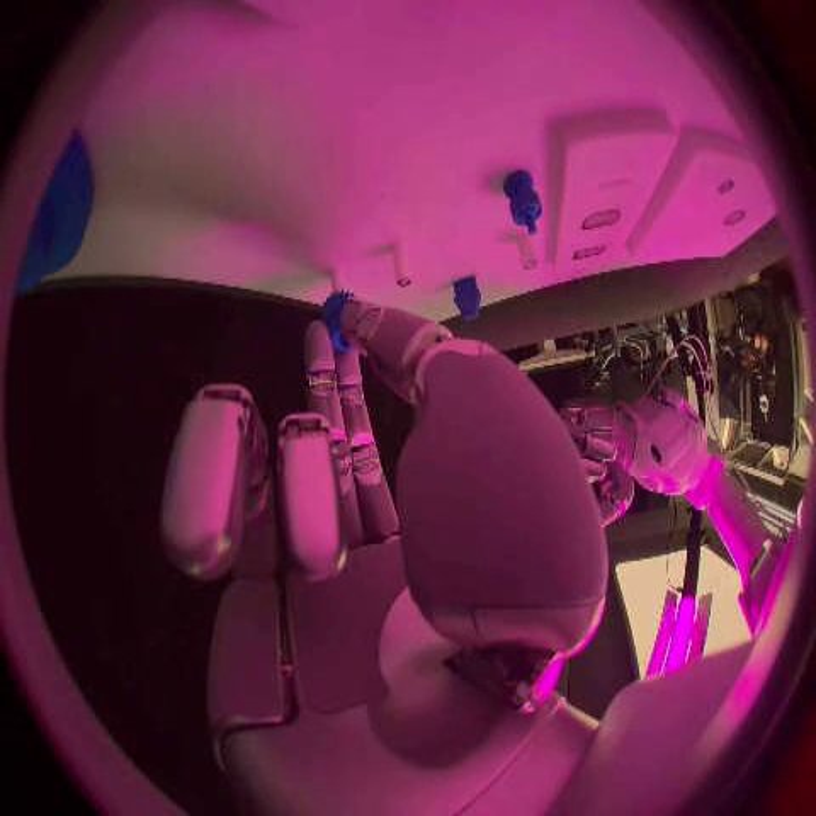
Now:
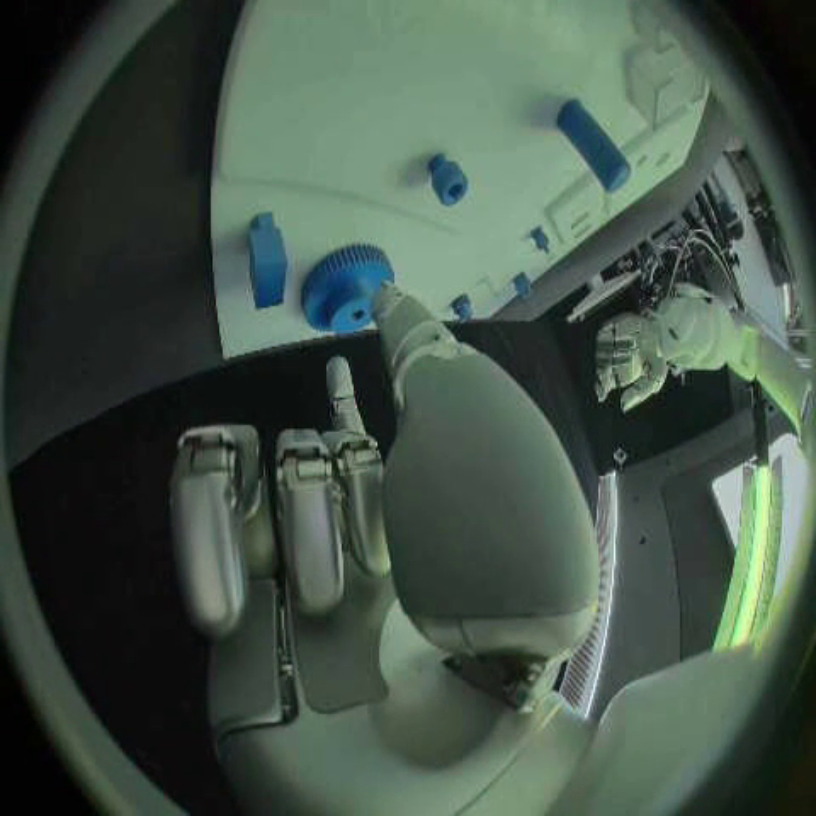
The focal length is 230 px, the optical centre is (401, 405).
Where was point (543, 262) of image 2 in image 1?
[509, 277]
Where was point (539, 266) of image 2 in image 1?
[502, 280]
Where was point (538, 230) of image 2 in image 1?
[524, 176]
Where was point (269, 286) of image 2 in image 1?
moved
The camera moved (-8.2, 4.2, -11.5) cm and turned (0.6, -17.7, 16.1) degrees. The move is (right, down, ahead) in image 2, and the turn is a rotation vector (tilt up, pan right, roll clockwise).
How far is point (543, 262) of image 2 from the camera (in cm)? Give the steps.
Same point in image 1: (509, 277)
Lens distortion: too large to triangulate
Estimated depth ≈ 25.1 cm
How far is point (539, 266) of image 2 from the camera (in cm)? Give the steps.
Same point in image 1: (502, 280)
Lens distortion: too large to triangulate
Estimated depth ≈ 25.8 cm
